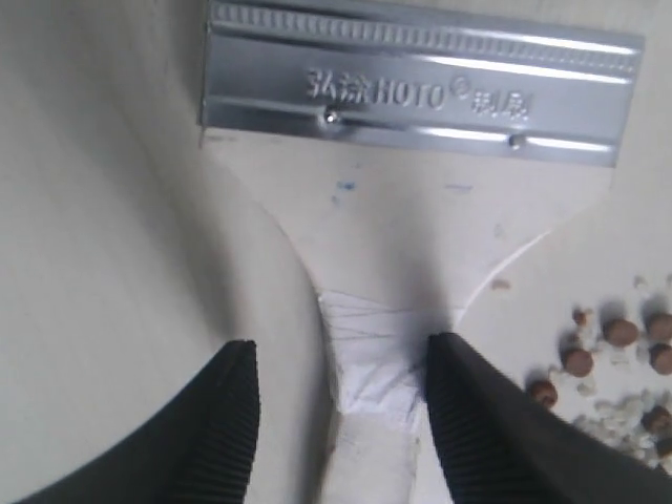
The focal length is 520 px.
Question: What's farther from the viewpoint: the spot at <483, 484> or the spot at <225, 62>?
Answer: Between the spot at <483, 484> and the spot at <225, 62>, the one lying at greater depth is the spot at <225, 62>.

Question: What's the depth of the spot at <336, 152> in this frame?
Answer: Seen from the camera, the spot at <336, 152> lies at a depth of 0.108 meters.

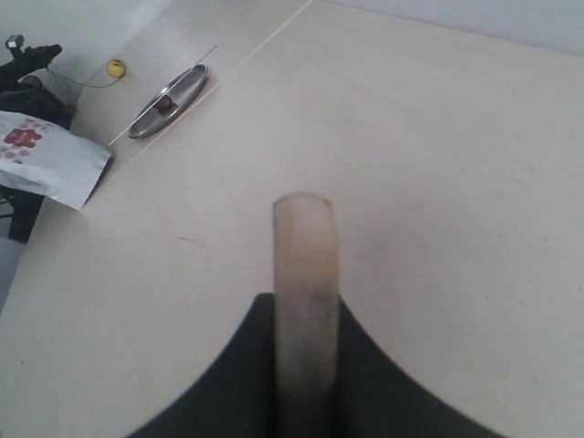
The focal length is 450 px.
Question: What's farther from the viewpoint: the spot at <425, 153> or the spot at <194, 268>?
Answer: Between the spot at <425, 153> and the spot at <194, 268>, the one lying at greater depth is the spot at <194, 268>.

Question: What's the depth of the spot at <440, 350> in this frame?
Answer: Seen from the camera, the spot at <440, 350> lies at a depth of 0.246 meters.

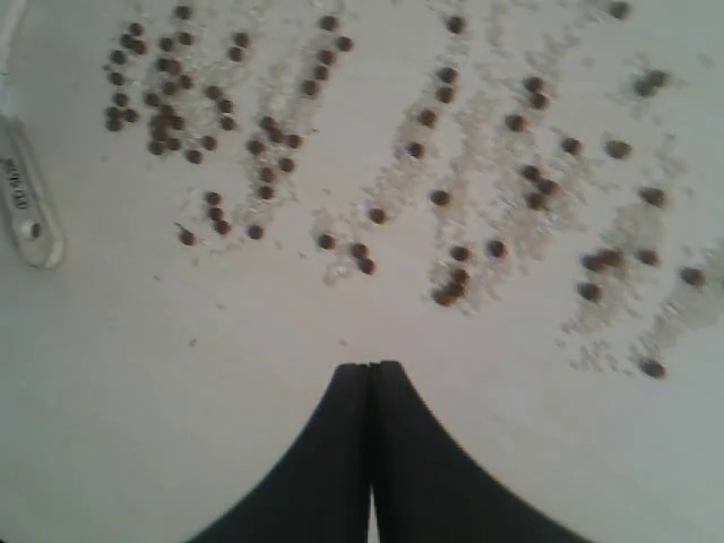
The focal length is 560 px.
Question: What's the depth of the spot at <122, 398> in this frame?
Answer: Seen from the camera, the spot at <122, 398> lies at a depth of 0.325 meters.

